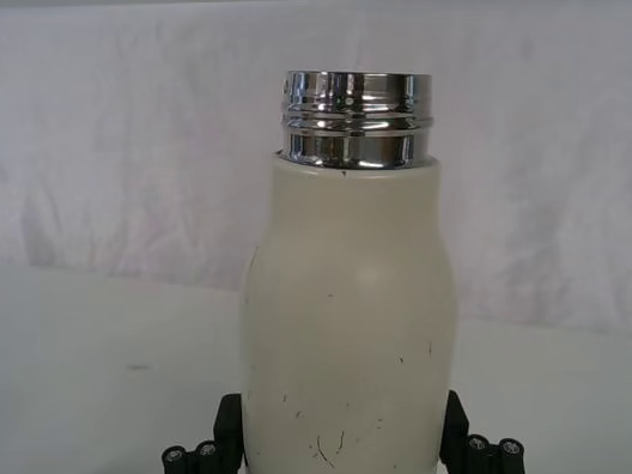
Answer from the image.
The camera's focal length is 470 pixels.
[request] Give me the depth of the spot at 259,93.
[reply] Approximately 51.8 centimetres.
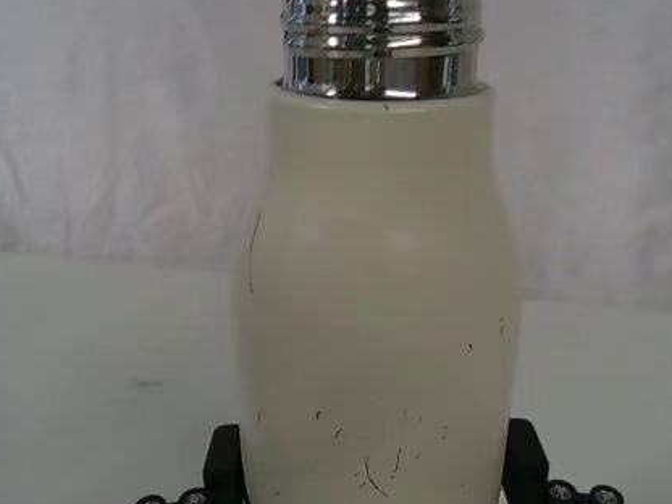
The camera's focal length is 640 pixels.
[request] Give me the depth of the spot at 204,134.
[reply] Approximately 56.1 centimetres.
